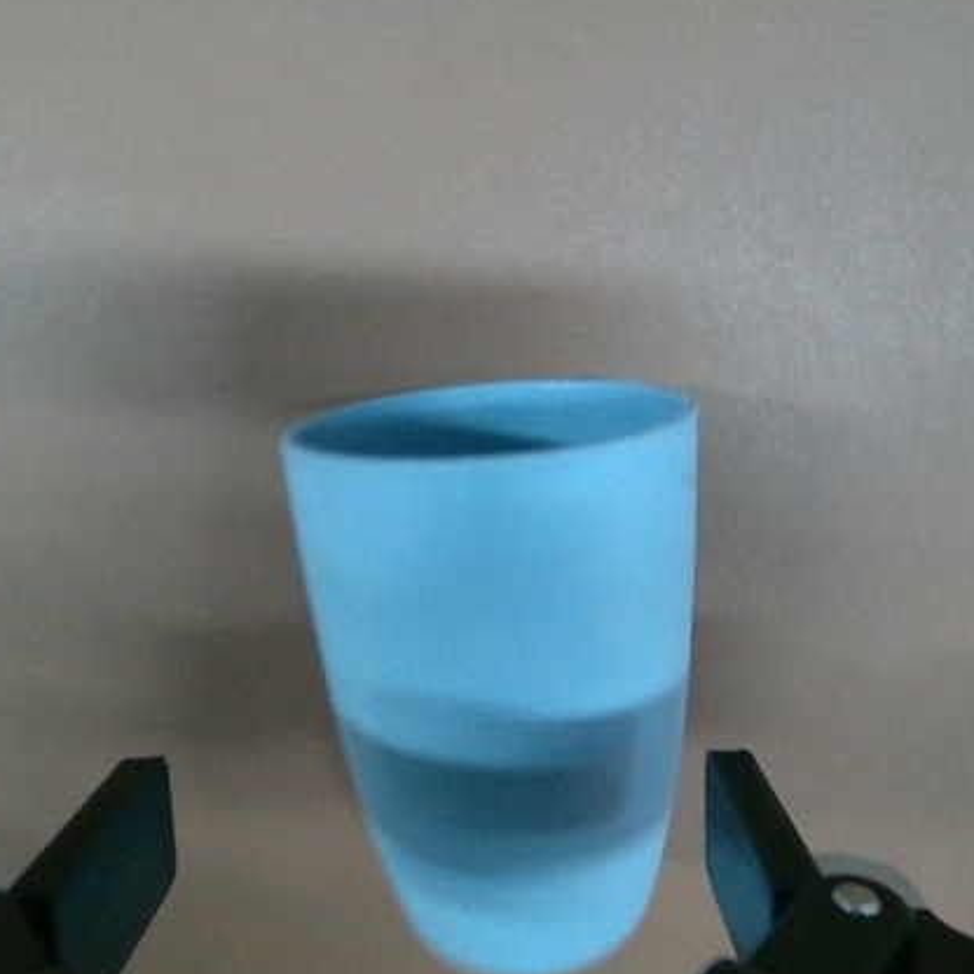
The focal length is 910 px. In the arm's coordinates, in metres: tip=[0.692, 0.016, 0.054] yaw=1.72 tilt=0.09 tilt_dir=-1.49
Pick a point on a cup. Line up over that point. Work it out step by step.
Cup: at (499, 649)
Where the gripper would land: (440, 768)
Error right in the picture ≈ 0.012 m
Error up in the picture ≈ 0.026 m
Picture right, in the arm's axes = (cos(yaw), sin(yaw)) = (cos(1.72), sin(1.72)) = (-0.149, 0.989)
Picture up, in the arm's axes = (-sin(yaw), cos(yaw)) = (-0.989, -0.149)
Move = error right * picture right + error up * picture up = 0.012 * (-0.149, 0.989) + 0.026 * (-0.989, -0.149) = (-0.028, 0.008) m
Target = tip + move = (0.692, 0.016) + (-0.028, 0.008) = (0.664, 0.024) m
Distance to move = sqrt((-0.028)^2 + 0.008^2) = 0.029 m
Lined up before moving (within 0.02 m)? 0.029 >= 0.02, so no
